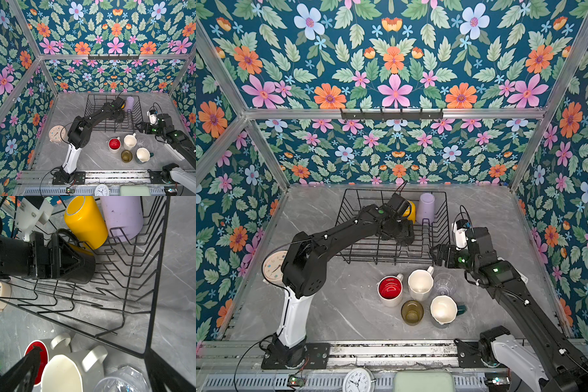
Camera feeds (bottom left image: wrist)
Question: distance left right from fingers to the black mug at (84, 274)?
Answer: Left: 1.0cm.

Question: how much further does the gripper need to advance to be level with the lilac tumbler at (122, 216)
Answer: Approximately 19.5cm.

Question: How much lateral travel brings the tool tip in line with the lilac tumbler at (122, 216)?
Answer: Right: 6.5cm.

